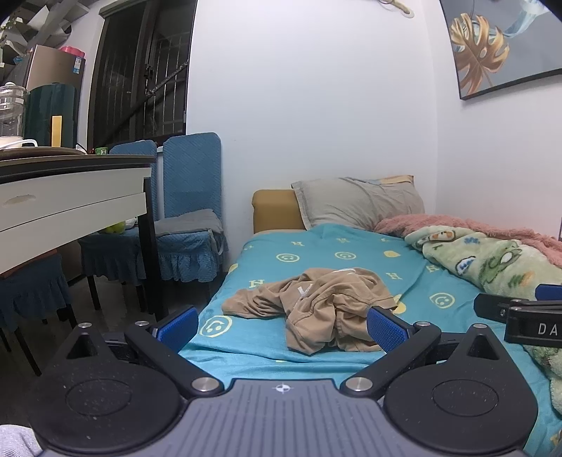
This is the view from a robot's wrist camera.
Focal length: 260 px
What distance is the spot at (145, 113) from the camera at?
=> Approximately 146.6 centimeters.
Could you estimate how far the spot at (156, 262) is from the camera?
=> Approximately 92.8 centimeters.
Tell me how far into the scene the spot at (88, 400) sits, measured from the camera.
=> Approximately 4.2 centimeters.
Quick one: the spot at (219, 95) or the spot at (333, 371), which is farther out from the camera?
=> The spot at (219, 95).
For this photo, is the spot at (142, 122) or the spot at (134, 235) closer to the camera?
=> The spot at (134, 235).
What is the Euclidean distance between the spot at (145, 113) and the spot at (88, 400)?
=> Approximately 193.6 centimeters.
